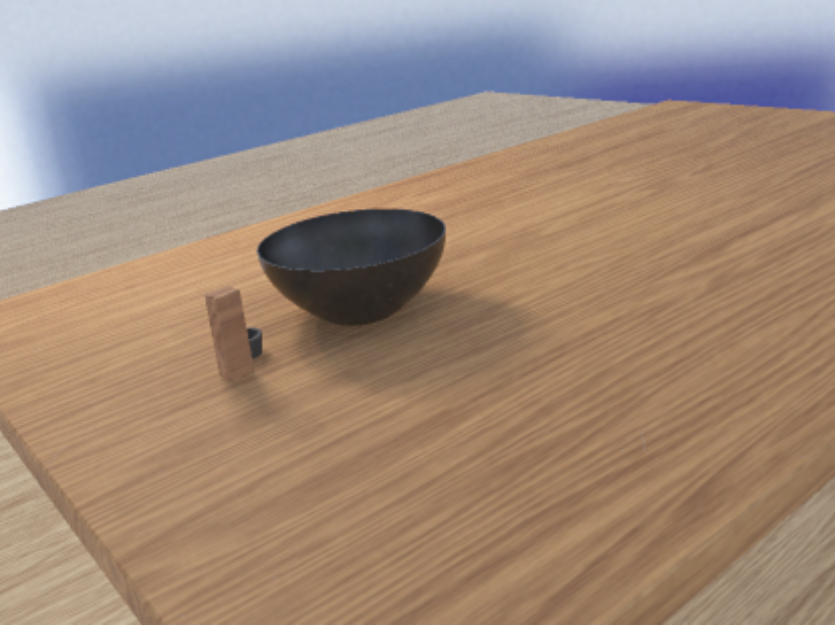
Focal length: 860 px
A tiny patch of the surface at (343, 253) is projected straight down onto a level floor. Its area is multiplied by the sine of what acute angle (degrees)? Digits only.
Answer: 36
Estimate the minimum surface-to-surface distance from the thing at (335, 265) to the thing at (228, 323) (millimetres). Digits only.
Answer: 51
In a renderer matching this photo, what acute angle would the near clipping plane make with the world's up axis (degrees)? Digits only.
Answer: 23
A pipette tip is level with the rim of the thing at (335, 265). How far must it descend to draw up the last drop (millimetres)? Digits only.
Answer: 68
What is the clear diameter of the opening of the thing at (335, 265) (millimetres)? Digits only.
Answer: 175
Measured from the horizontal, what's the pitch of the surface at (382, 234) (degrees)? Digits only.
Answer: 64
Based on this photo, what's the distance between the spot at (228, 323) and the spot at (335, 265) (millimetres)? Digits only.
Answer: 199
